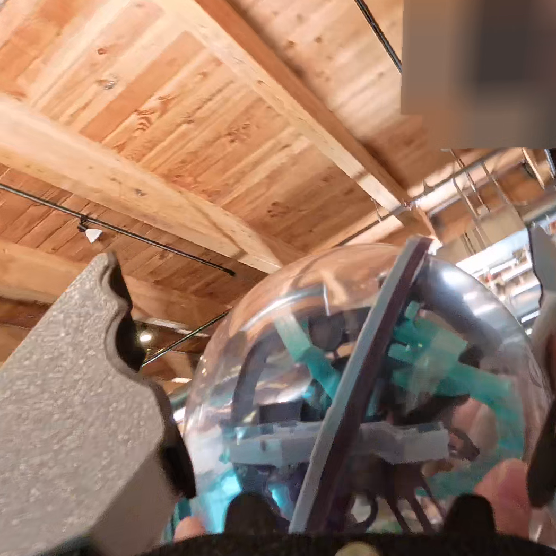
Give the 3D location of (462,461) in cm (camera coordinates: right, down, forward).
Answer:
(5.5, 5.3, 11.6)

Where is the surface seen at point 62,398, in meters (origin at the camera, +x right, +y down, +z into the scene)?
(-0.036, 0.021, 0.085)

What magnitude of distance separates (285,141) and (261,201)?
677mm

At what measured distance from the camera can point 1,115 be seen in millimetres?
2598

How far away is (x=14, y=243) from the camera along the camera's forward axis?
3753 mm

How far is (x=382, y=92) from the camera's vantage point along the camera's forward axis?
9.731 feet

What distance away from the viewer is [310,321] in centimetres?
14.3

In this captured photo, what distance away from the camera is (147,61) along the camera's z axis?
260.3cm

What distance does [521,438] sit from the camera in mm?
126

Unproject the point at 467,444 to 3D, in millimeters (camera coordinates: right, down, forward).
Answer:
(57, 50, 119)

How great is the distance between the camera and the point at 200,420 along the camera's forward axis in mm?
154

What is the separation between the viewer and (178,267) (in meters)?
4.418

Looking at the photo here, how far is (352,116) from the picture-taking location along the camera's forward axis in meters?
3.114
